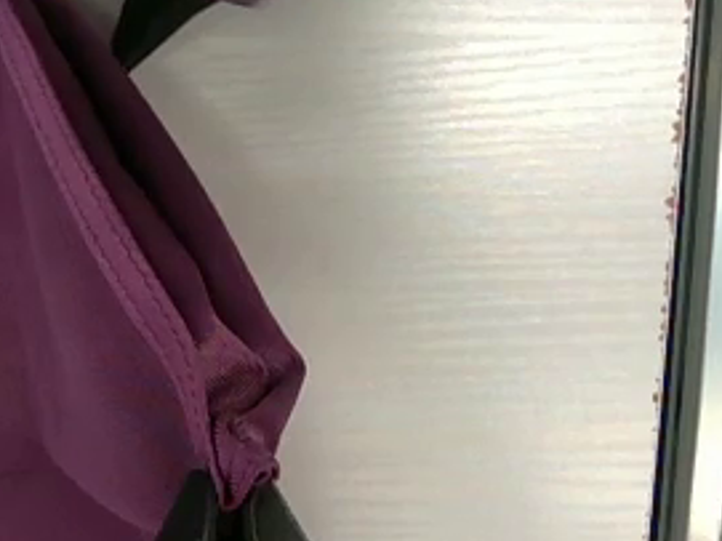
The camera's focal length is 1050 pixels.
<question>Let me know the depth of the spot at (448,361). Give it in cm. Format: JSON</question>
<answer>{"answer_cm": 28.1}</answer>
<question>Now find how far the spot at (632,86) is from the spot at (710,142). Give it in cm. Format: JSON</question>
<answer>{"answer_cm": 2.4}</answer>
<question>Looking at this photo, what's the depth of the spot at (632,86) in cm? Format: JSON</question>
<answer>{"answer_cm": 27.1}</answer>
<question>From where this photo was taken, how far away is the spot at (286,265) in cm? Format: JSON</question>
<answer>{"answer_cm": 27.6}</answer>
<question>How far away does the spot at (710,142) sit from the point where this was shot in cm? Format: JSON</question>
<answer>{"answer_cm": 27.3}</answer>
